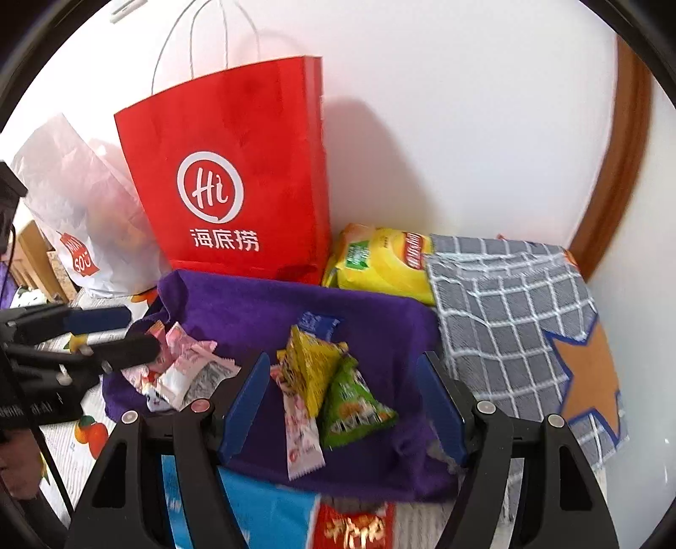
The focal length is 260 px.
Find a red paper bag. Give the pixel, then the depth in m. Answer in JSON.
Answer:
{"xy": [228, 169], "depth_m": 0.209}

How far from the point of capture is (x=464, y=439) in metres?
0.062

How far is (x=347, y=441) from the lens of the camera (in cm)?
20.4

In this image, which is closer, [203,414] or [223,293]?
[203,414]

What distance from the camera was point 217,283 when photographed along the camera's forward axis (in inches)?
12.17

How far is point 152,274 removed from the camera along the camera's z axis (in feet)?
1.052

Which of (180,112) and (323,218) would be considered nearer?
(180,112)

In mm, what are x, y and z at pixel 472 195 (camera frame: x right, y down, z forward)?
(191, -137, 336)

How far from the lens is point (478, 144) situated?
281 mm

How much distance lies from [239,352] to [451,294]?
0.238 meters

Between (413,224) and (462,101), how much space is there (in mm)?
201

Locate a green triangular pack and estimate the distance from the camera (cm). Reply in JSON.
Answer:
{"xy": [351, 406], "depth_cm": 19.1}

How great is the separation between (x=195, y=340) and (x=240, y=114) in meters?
0.236

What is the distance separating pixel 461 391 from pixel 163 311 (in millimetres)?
339

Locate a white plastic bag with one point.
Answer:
[80, 211]

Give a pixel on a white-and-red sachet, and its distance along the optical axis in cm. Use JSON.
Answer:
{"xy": [302, 439], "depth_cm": 17.1}

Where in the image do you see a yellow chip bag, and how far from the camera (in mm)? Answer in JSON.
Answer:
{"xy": [380, 262], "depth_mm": 313}

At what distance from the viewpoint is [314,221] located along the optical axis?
0.245m

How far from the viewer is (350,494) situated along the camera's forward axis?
0.150 meters

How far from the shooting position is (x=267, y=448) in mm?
198

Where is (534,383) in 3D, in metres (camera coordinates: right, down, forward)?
(0.211, 0.106, 0.215)

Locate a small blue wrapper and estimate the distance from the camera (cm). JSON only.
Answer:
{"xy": [319, 323], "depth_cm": 28.1}
